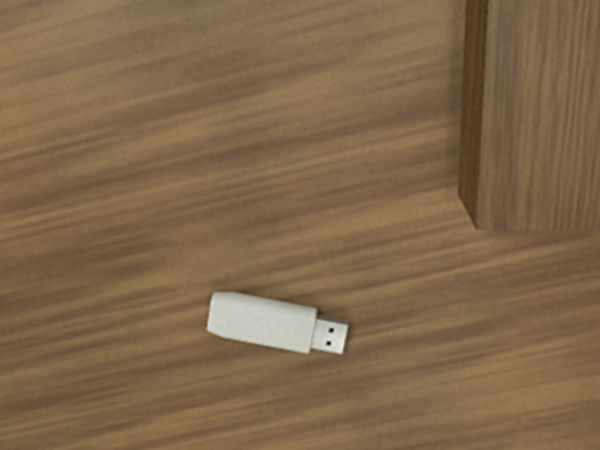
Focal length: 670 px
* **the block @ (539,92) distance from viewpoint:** 17.6 cm
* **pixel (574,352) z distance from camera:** 24.1 cm
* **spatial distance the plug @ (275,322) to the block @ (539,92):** 12.0 cm
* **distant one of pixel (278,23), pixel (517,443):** Pixel (517,443)
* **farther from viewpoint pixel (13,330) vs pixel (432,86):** Pixel (13,330)
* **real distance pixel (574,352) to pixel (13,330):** 21.1 cm
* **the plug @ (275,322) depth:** 23.9 cm
